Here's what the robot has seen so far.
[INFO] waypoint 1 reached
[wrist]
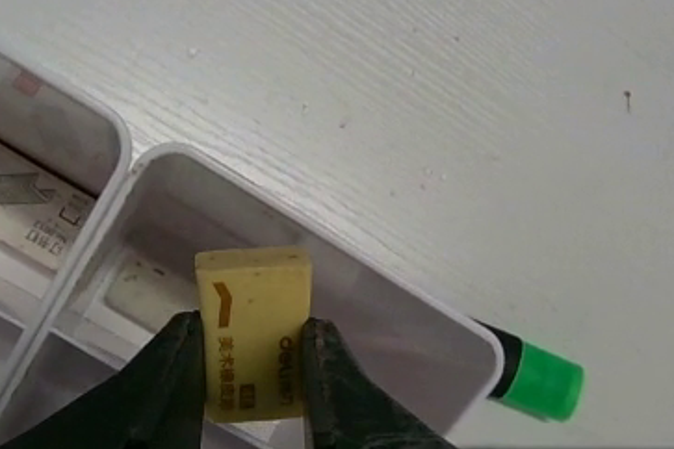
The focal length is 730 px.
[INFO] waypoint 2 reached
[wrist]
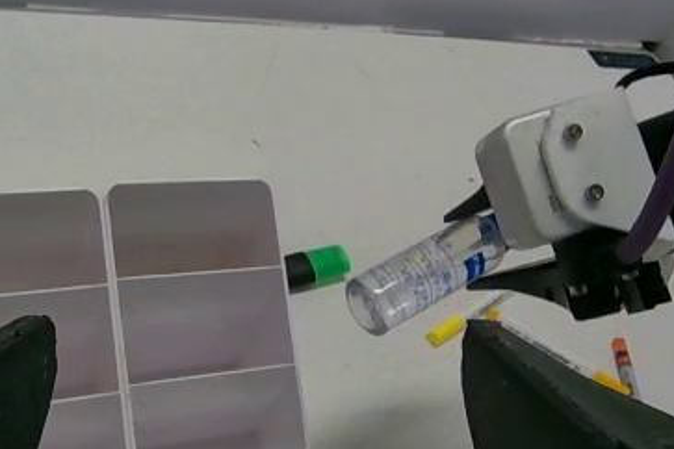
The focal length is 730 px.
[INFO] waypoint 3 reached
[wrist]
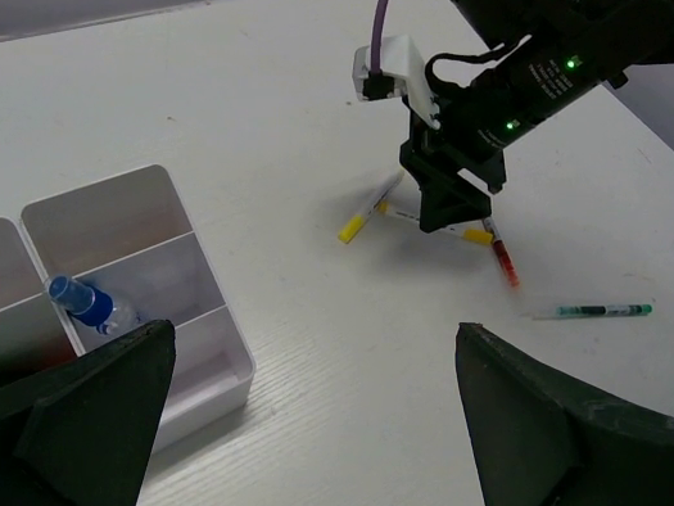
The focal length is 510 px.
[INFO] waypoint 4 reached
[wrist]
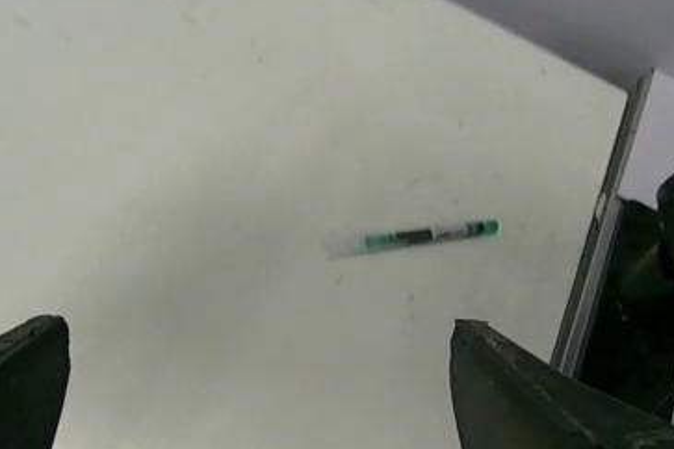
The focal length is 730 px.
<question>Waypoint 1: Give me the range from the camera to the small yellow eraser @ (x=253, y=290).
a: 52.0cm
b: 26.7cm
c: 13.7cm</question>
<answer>c</answer>
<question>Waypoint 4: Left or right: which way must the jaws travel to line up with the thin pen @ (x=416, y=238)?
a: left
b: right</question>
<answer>b</answer>
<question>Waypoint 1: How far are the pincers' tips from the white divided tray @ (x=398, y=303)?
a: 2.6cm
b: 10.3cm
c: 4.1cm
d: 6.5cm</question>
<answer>c</answer>
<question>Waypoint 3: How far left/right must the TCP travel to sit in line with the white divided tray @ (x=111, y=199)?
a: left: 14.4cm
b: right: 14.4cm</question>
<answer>a</answer>
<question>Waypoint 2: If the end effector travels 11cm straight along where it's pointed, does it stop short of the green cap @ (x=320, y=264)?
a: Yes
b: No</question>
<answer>a</answer>
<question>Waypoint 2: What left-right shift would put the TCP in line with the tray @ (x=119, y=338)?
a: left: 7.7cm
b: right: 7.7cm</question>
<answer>a</answer>
